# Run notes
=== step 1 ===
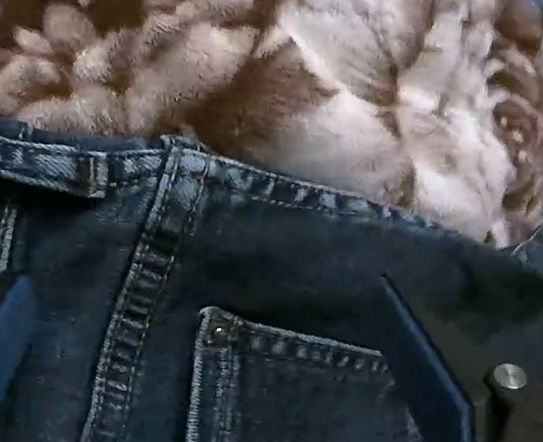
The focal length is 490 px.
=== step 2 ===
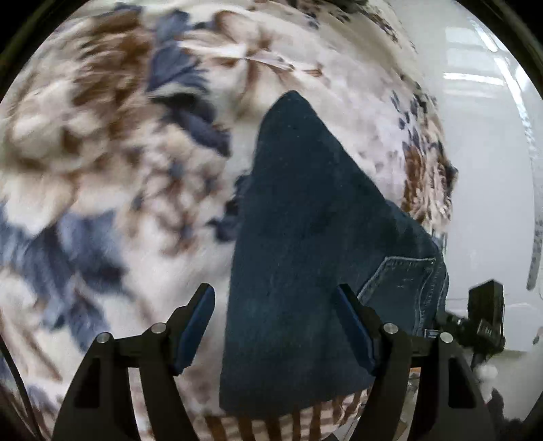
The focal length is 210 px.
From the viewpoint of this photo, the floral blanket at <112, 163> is 9.7 cm away.
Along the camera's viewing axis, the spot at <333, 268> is 15.8 cm out.
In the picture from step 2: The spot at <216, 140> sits 12.6 cm from the camera.
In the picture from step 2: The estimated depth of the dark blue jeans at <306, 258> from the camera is 15.0 cm.
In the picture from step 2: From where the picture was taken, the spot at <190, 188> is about 12.2 cm away.
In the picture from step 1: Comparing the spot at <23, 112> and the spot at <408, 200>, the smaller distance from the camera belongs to the spot at <23, 112>.
